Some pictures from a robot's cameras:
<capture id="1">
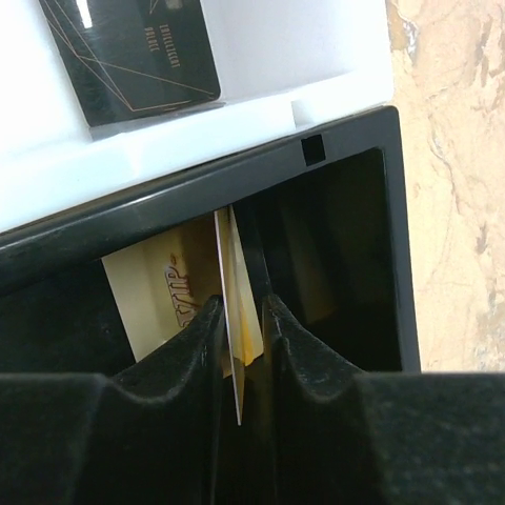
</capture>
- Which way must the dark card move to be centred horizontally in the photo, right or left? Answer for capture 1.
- Right
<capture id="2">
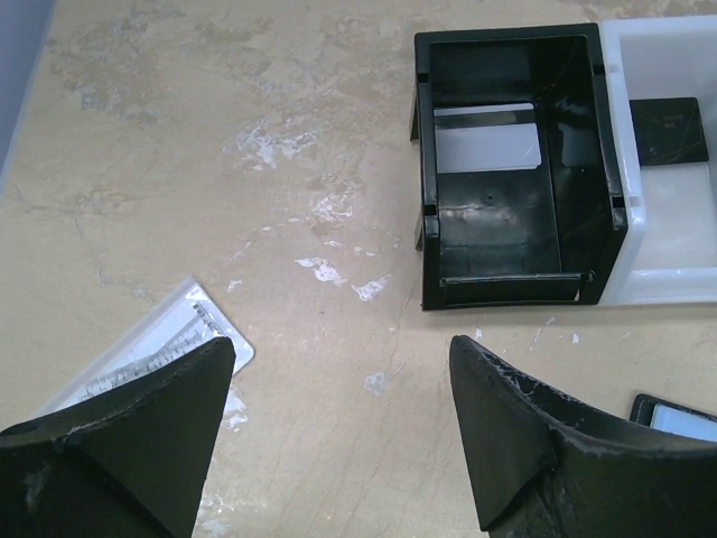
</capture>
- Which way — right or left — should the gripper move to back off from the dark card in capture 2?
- Left
